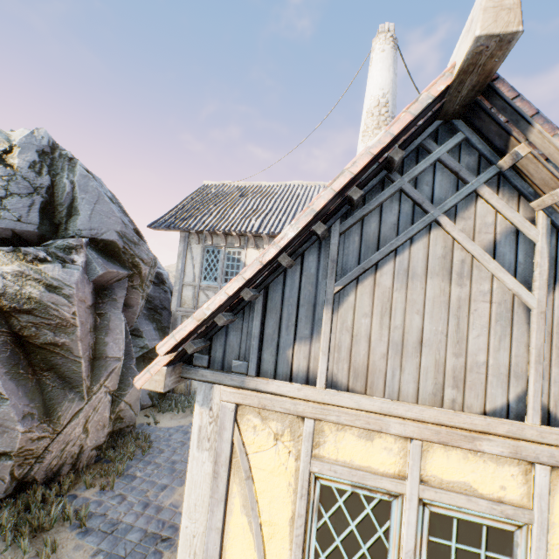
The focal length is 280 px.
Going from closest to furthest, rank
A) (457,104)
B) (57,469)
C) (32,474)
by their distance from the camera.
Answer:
(457,104) < (32,474) < (57,469)

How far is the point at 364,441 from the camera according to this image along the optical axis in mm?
2359

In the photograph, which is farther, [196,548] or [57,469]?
[57,469]

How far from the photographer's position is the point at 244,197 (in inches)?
450

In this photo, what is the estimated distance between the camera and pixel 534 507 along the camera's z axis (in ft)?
6.73

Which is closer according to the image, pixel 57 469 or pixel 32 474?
pixel 32 474

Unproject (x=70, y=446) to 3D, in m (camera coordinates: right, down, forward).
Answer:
(-3.96, 3.17, 5.29)

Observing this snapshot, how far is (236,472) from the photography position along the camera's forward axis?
257 cm

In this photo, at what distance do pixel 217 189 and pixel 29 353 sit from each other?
9.16 meters

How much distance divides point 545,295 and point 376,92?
8.06 metres

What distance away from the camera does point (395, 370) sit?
2373 mm

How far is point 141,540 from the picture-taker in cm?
424

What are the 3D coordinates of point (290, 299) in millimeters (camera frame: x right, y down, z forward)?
(102, 184, 2615)

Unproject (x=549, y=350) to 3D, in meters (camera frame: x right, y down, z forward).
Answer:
(2.08, 0.55, 2.15)

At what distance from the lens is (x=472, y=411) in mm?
2227

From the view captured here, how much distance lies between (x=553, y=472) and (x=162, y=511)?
5.52 meters

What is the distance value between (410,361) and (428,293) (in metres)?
0.59

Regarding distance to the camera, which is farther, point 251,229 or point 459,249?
point 251,229

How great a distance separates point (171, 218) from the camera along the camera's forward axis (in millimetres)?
10219

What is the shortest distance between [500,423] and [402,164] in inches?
88.0

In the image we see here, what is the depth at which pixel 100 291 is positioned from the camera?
6508 mm

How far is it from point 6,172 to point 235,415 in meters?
6.86

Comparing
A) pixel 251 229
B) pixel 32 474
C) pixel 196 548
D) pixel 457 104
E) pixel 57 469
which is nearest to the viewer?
pixel 457 104
